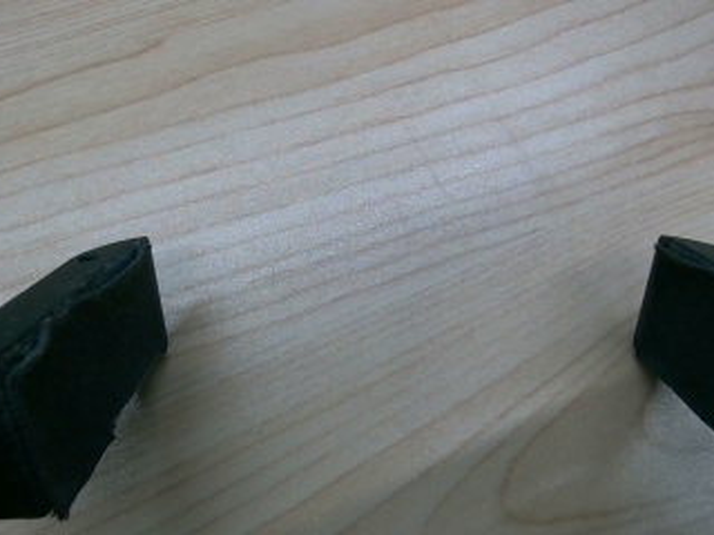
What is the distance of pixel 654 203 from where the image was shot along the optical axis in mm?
106

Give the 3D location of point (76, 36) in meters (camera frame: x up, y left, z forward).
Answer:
(0.060, 0.072, 0.125)

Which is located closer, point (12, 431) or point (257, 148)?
point (12, 431)

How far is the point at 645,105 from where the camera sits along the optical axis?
0.116 m

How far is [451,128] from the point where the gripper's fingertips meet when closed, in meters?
0.037

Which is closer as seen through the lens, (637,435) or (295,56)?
(637,435)

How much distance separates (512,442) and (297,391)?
0.133 feet

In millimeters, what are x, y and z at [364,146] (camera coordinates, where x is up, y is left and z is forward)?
(28, -2, 112)

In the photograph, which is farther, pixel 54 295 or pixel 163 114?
pixel 163 114

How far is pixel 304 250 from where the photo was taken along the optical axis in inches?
4.02

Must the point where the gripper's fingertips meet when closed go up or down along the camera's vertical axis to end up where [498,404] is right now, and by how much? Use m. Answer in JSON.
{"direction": "down", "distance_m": 0.024}

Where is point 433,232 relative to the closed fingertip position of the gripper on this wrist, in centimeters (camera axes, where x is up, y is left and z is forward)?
(0.9, -0.4, -0.8)

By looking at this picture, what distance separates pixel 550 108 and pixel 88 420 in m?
0.114

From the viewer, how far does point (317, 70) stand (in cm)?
12.1

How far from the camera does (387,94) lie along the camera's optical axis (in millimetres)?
118

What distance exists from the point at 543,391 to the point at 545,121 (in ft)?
0.209

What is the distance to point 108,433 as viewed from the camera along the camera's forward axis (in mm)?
70

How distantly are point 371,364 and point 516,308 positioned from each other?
0.031m

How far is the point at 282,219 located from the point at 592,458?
7.6 centimetres

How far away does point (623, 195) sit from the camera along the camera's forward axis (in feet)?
0.350

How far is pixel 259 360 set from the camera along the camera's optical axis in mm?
94

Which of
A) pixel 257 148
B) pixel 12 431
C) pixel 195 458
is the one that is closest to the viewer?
pixel 12 431

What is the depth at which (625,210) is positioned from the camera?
0.345 feet

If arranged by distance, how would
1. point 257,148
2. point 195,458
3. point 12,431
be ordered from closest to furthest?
point 12,431
point 195,458
point 257,148

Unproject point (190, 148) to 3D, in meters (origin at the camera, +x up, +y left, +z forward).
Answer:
(0.027, 0.038, 0.112)

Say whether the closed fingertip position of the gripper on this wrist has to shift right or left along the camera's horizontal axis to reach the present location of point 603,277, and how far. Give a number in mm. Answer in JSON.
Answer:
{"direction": "right", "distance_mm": 39}
